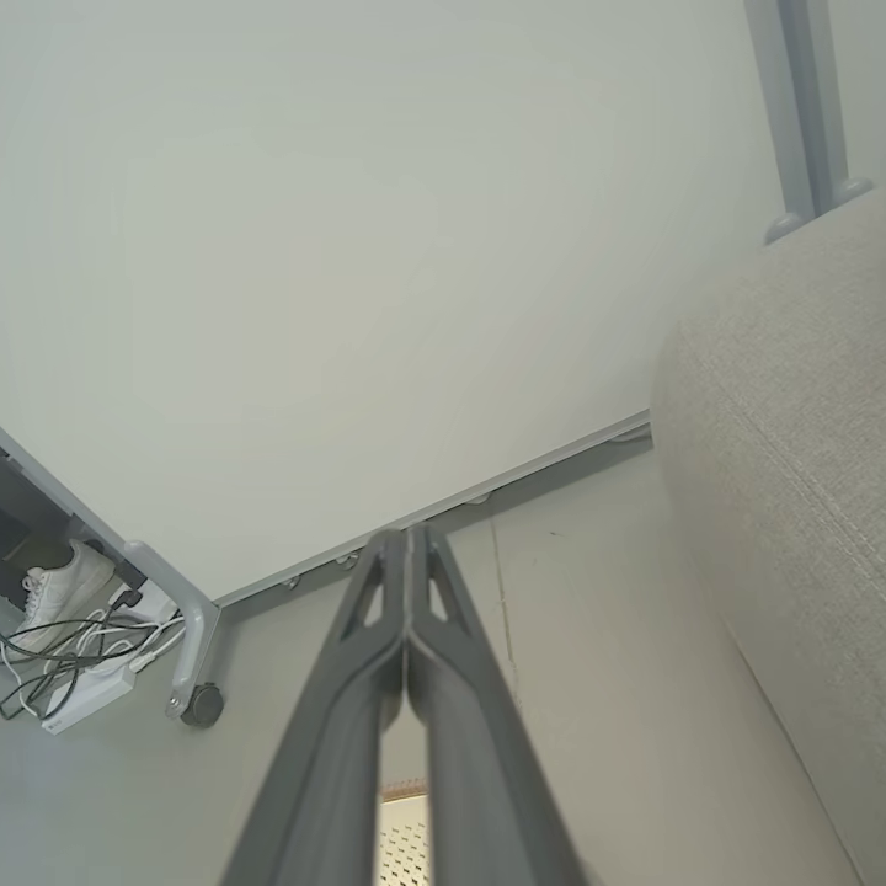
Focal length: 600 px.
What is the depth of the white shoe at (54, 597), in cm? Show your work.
Actual size ≈ 14.3 cm
Endpoints: (26, 578), (78, 613)
Size in pixels = sqrt((78 - 26)^2 + (613 - 578)^2) = 63 px
Depth = focal length * actual size / size in pixels = 600 * 14.3 / 63 = 136.2 cm
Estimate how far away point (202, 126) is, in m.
0.594
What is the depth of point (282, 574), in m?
0.973
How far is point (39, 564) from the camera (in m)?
1.423
